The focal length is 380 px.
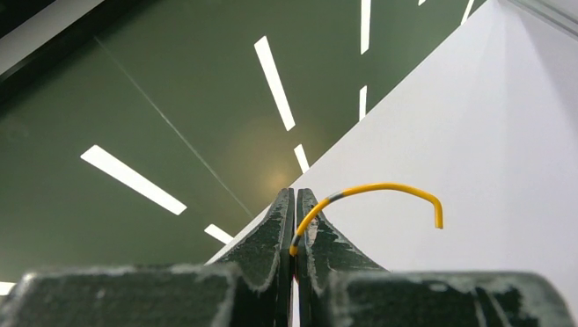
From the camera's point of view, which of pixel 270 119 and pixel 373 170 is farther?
pixel 270 119

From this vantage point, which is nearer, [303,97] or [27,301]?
[27,301]

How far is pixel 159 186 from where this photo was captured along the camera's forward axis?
0.970 metres

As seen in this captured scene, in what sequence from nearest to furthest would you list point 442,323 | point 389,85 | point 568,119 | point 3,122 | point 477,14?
point 442,323 → point 568,119 → point 477,14 → point 389,85 → point 3,122

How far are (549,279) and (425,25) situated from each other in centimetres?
72.3

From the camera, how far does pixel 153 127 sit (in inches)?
40.26

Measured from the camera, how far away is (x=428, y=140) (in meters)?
0.780

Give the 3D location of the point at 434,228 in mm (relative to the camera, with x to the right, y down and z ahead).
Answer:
(280, 124, 727)

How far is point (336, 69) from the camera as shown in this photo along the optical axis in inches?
40.54

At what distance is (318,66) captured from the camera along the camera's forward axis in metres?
1.038

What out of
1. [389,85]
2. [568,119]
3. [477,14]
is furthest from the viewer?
[389,85]

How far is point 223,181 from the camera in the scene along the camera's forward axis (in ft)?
3.146

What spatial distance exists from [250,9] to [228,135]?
0.410 metres

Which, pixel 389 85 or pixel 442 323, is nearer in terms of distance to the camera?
pixel 442 323

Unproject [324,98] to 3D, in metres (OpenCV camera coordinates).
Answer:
(0.094, -0.176, 1.007)

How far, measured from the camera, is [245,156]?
3.197ft

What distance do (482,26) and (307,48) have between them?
449mm

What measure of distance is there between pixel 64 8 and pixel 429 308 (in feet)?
4.516

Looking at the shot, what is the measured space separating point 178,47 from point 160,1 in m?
0.192

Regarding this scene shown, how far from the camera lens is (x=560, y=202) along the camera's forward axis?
2.294 ft

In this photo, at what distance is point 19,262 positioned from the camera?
95.0 centimetres

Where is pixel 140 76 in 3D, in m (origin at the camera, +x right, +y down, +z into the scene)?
(-0.420, -0.246, 1.077)

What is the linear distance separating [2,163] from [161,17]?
23.35 inches
